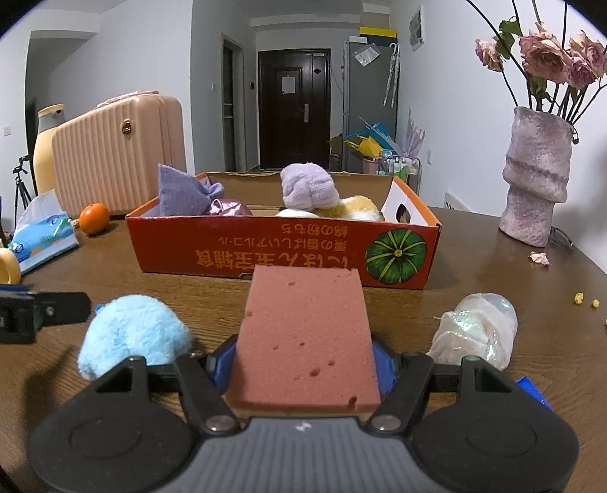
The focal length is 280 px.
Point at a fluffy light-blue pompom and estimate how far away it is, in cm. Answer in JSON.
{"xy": [133, 324], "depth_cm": 17.0}
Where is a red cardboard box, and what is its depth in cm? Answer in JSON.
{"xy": [393, 254], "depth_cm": 25.0}
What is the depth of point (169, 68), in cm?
193.5
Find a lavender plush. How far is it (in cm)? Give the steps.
Pixel: (308, 189)
Opposite edges: (282, 189), (334, 183)
Apparent size = sqrt((334 - 282)**2 + (189 - 183)**2) = 52 px
True size ~ 5.2 cm
Depth = focal length * true size / apparent size = 280 * 5.2 / 52 = 28.0 cm
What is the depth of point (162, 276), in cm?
28.9
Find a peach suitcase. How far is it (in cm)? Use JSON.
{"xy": [108, 153], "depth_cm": 39.3}
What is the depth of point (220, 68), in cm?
256.1
